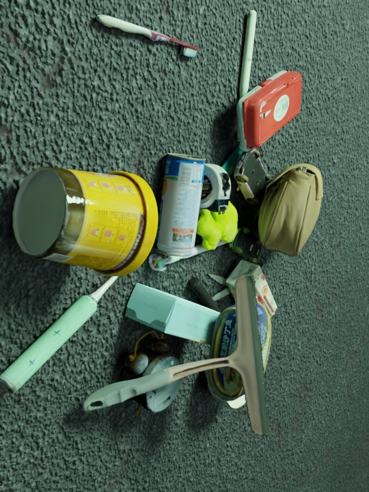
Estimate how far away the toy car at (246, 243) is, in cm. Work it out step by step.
Edges: (229, 242), (260, 264)
Real size: about 6.2 cm
Size in the image = sqrt((260 - 229)^2 + (264 - 242)^2) = 38 px
Focal length: about 630 px
Depth = focal length * real size / size in the image = 630 * 6.2 / 38 = 102.8 cm
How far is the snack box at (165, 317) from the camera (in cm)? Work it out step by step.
Edges: (128, 299), (212, 329)
Real size: about 12.8 cm
Size in the image = sqrt((212 - 128)^2 + (329 - 299)^2) = 89 px
Depth = focal length * real size / size in the image = 630 * 12.8 / 89 = 90.6 cm
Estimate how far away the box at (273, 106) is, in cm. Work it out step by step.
Edges: (237, 133), (301, 78)
Real size: about 13.0 cm
Size in the image = sqrt((301 - 237)^2 + (133 - 78)^2) = 84 px
Depth = focal length * real size / size in the image = 630 * 13.0 / 84 = 97.5 cm
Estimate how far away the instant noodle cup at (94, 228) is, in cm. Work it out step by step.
Edges: (12, 221), (158, 221)
Real size: about 15.6 cm
Size in the image = 158 - 12 = 146 px
Depth = focal length * real size / size in the image = 630 * 15.6 / 146 = 67.3 cm
